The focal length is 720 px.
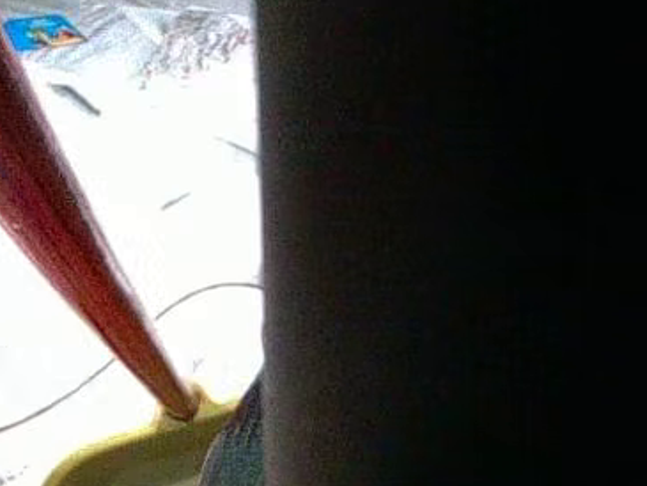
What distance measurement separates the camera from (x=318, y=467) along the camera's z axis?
0.063 meters

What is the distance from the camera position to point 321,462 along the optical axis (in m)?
0.062

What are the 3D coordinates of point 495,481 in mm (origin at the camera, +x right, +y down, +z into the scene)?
(14, 20, 60)

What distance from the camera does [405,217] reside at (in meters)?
0.055

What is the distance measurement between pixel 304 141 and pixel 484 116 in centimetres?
1.4

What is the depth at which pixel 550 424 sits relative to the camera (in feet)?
0.192

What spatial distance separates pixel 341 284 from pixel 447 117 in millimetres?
15

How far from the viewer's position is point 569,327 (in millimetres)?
57

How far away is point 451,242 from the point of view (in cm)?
5.5

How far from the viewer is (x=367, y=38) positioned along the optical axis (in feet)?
0.175

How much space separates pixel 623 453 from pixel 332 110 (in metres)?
0.037

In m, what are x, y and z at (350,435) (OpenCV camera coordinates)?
(0.002, 0.016, 0.060)

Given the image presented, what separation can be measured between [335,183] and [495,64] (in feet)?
0.048

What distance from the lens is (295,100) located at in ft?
0.178

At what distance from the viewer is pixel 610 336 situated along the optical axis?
2.25 inches

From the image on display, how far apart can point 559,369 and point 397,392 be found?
1.3cm

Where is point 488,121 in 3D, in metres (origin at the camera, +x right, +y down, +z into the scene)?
(0.012, -0.009, 0.054)
